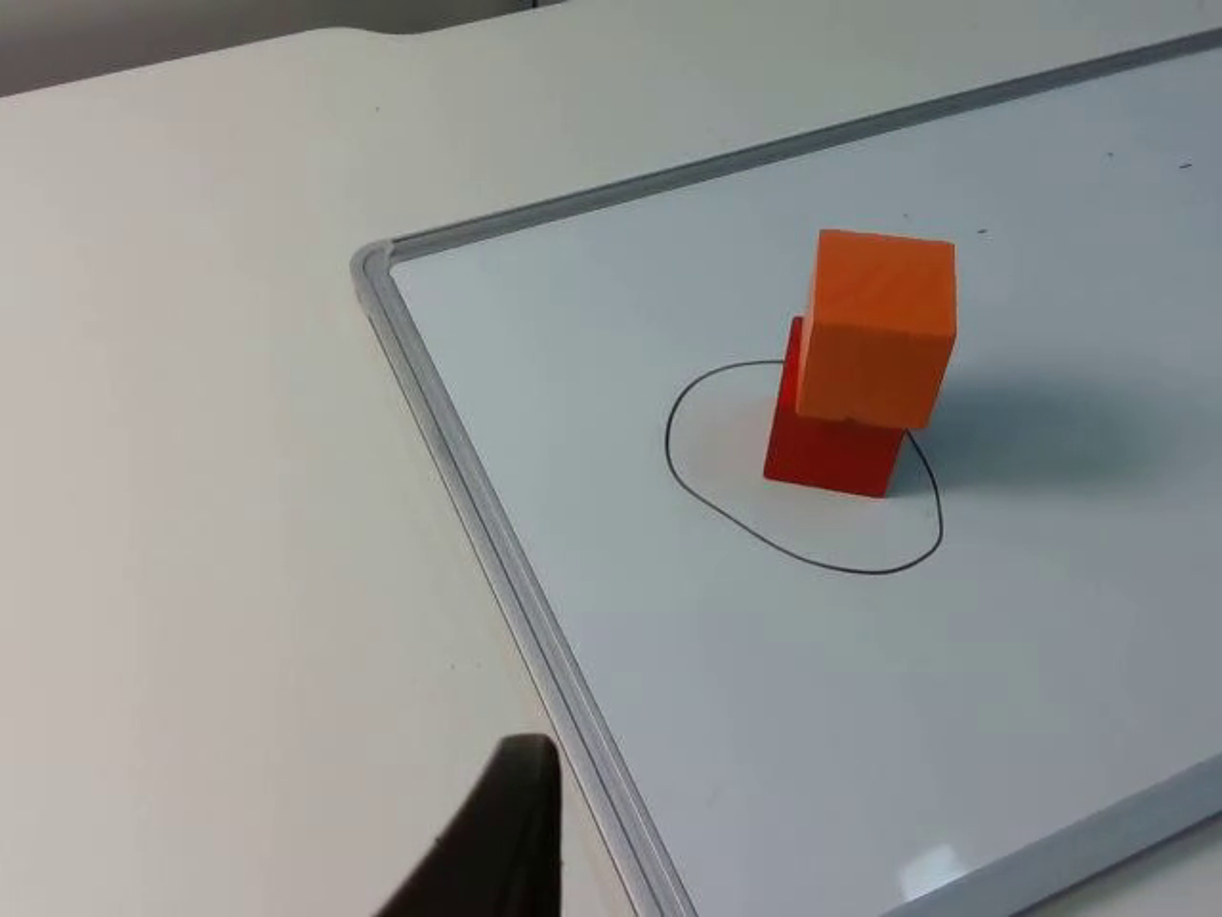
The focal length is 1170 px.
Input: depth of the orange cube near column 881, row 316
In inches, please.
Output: About 16.2 inches.
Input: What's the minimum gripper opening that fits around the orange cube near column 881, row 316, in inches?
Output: Around 2.0 inches across.
